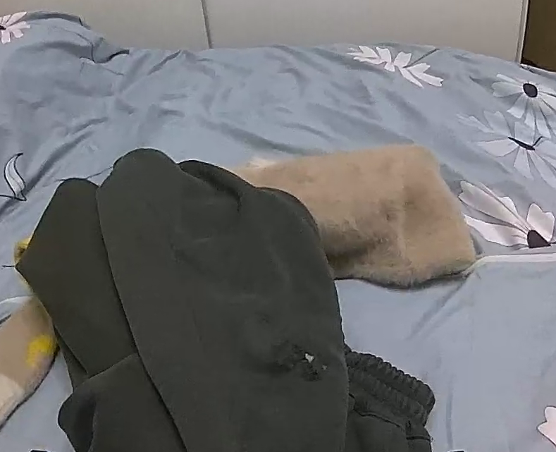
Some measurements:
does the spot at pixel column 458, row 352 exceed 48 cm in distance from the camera No.
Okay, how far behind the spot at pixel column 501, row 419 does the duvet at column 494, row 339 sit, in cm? 5.8 cm.
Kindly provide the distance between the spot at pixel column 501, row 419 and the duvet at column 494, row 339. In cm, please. 7.6 cm.
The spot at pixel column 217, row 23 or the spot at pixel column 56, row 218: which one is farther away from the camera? The spot at pixel column 217, row 23.
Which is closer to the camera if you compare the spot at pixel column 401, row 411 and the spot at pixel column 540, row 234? The spot at pixel column 401, row 411.
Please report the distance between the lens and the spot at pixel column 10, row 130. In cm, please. 63.2 cm.
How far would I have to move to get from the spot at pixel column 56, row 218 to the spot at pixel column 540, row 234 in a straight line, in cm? 51.8 cm.
